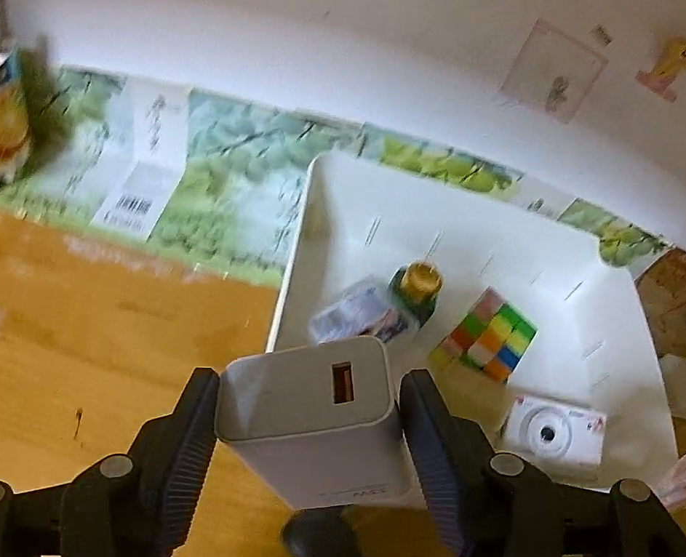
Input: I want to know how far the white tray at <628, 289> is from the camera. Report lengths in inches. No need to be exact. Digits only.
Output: 14
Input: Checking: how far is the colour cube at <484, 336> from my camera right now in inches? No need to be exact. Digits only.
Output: 12
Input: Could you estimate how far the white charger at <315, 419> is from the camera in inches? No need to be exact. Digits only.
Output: 4
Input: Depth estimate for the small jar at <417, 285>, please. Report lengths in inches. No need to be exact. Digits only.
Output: 13
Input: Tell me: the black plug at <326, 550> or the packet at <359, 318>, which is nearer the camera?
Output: black plug
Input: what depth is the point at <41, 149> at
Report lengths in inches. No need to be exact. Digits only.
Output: 15
